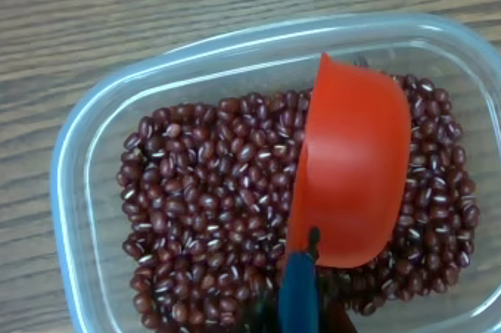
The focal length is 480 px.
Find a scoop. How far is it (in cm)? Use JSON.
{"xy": [354, 151], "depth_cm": 12.8}
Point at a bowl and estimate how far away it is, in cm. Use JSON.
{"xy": [420, 332], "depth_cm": 15.9}
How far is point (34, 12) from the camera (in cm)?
23.0
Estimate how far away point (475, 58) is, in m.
0.159
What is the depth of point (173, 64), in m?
0.155
